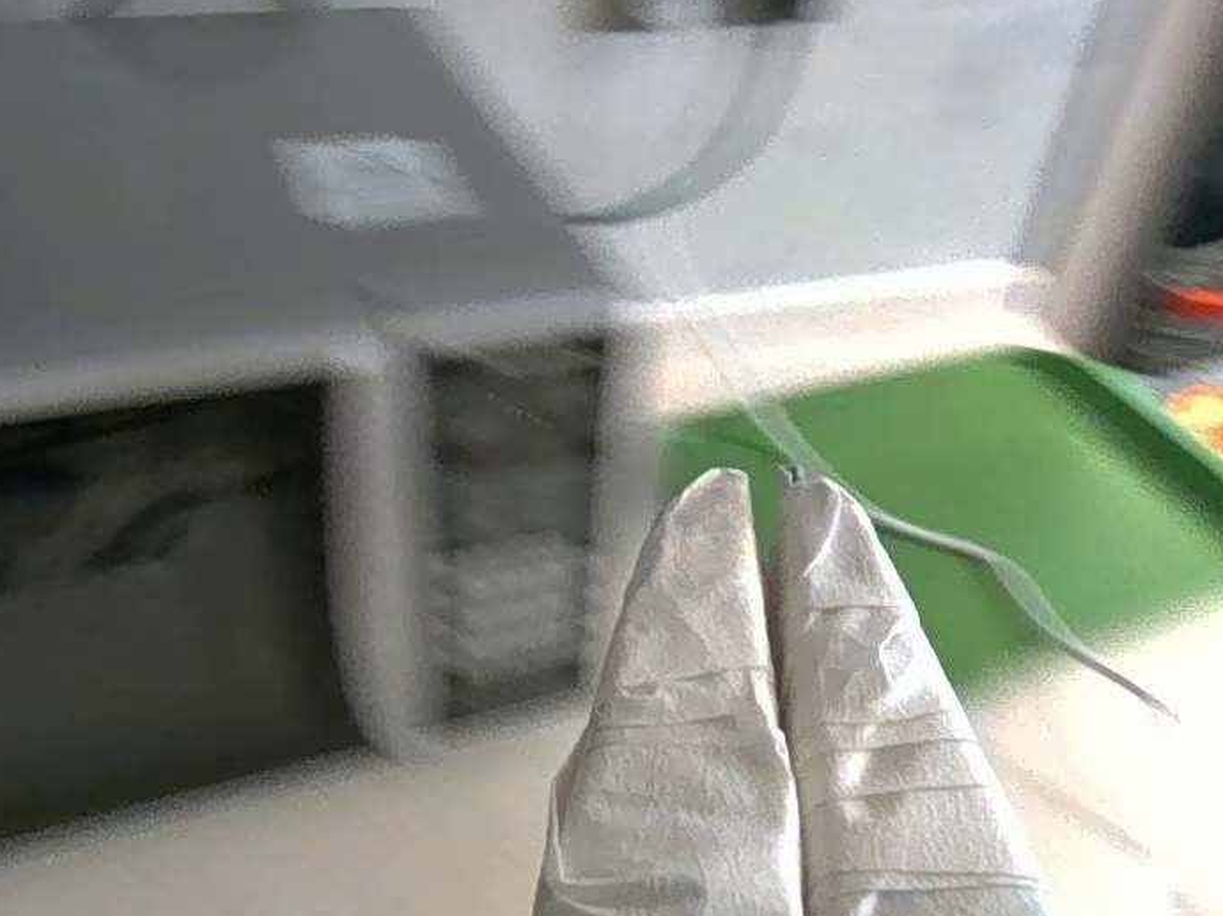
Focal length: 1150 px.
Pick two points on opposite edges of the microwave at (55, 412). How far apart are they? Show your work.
Actual span ≈ 36.0 cm
Opposite edges: (43, 24), (69, 817)
Span in the image = sqrt((69 - 43)^2 + (817 - 24)^2) = 793 px
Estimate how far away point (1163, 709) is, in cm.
70.3
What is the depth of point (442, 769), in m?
0.606
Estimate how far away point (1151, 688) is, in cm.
71.2
